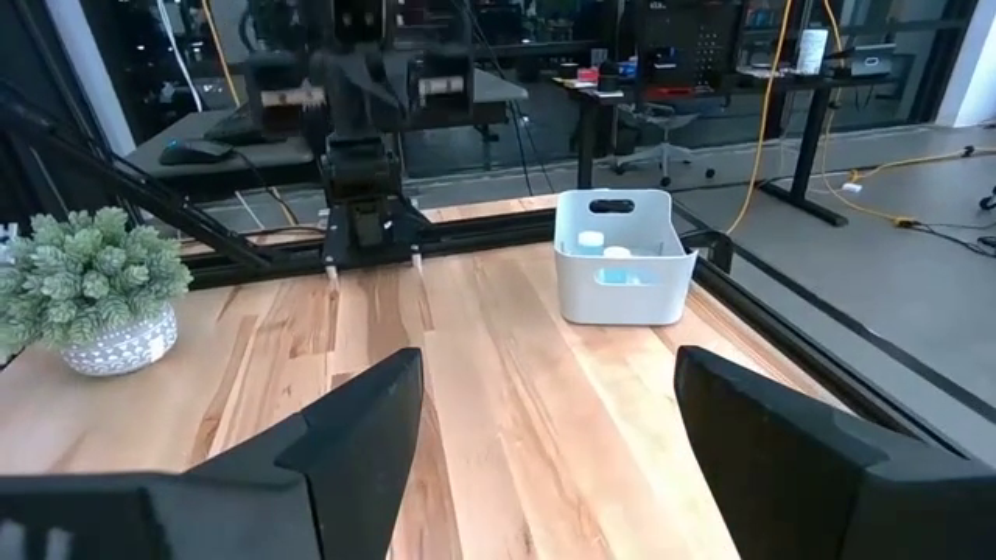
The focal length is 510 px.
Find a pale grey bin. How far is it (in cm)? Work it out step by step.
Location: (641, 302)
Edge pixels: (556, 257), (696, 257)
Size in the image = 696 - 556 = 140 px
Real size: about 13.1 cm
Distance = focal length * real size / size in the image = 510 * 13.1 / 140 = 47.7 cm
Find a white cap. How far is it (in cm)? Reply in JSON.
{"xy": [589, 238], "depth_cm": 56.0}
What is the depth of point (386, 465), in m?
0.08
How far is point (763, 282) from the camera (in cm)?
229.7
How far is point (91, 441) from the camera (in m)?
0.40
